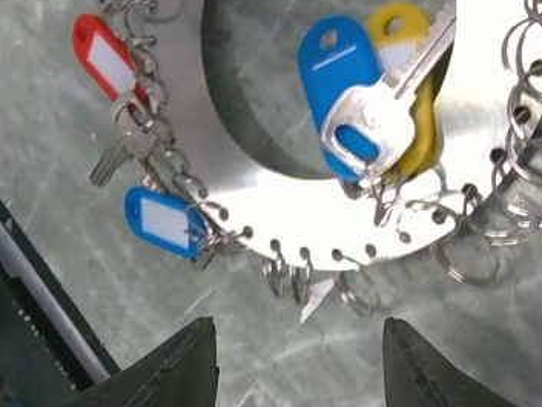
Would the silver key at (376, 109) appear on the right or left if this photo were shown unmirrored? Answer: right
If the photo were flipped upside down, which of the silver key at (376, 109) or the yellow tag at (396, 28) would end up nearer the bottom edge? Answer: the yellow tag
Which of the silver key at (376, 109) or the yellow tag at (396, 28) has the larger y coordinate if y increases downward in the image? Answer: the silver key
